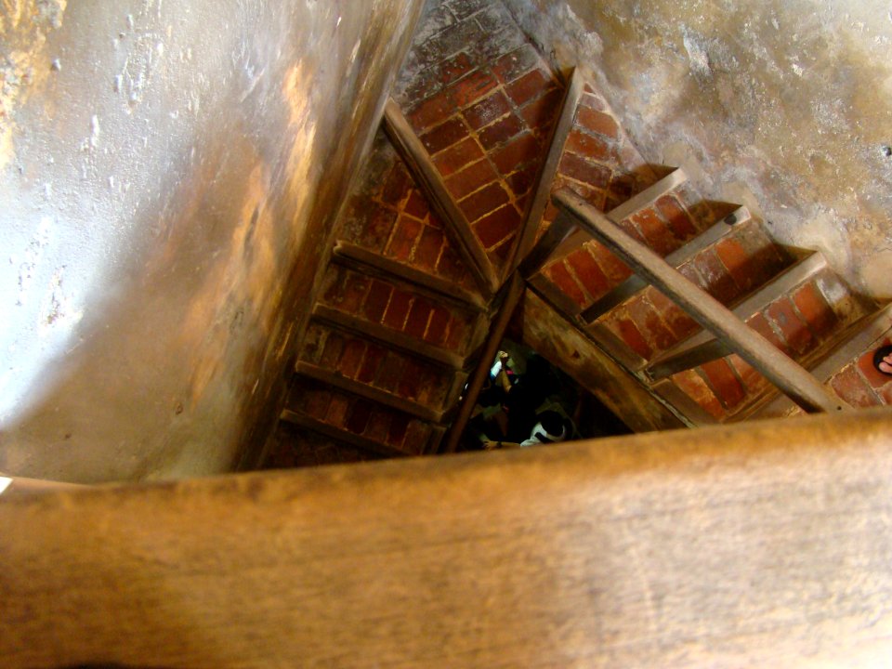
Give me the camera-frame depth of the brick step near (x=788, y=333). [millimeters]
Approximately 3477 millimeters.
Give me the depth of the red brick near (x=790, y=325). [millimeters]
Approximately 3483 millimeters.
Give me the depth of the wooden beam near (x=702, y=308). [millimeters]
Approximately 2637 millimeters.
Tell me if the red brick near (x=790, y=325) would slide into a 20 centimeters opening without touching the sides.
Yes.
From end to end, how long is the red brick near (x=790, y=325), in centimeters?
Probably 21.5 centimeters.
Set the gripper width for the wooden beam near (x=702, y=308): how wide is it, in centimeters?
Around 7.2 centimeters, I'd say.
